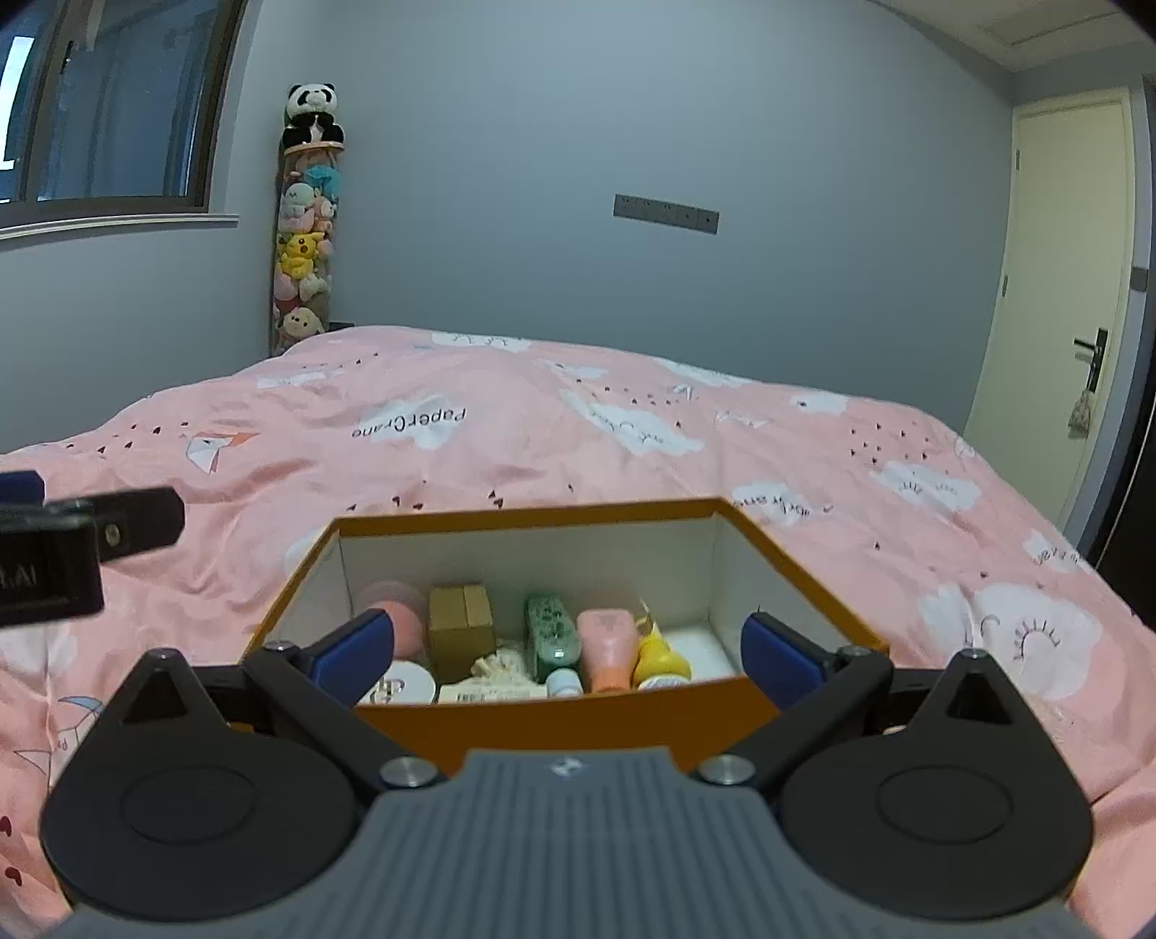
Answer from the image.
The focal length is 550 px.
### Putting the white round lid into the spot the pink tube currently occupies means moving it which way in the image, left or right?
right

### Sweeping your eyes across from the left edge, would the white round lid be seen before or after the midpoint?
before

